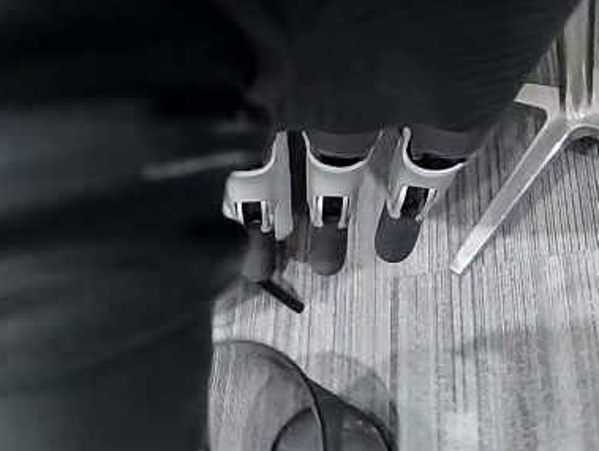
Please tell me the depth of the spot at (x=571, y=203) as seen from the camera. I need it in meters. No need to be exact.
0.59

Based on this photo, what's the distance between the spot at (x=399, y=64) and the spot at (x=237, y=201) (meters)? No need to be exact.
0.07

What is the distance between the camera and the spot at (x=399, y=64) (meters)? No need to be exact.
0.07

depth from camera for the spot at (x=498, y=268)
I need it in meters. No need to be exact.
0.60

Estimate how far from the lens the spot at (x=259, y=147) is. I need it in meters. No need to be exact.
0.06

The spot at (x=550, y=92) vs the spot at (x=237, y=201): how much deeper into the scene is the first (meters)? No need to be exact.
0.48

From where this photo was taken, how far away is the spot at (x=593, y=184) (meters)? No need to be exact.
0.59

